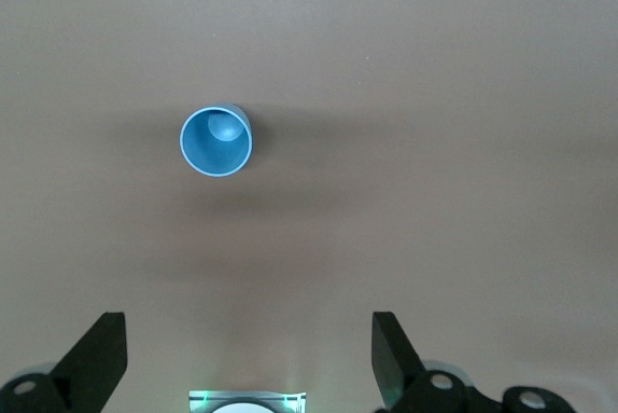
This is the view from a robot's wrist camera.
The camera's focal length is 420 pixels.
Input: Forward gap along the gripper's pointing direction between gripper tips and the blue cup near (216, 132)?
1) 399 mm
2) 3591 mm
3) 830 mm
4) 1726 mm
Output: 1
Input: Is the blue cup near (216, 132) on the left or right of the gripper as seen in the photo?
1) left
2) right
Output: 1
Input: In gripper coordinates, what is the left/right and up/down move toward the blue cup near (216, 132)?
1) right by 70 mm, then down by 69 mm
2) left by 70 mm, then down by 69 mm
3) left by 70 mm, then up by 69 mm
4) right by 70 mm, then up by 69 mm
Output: 3
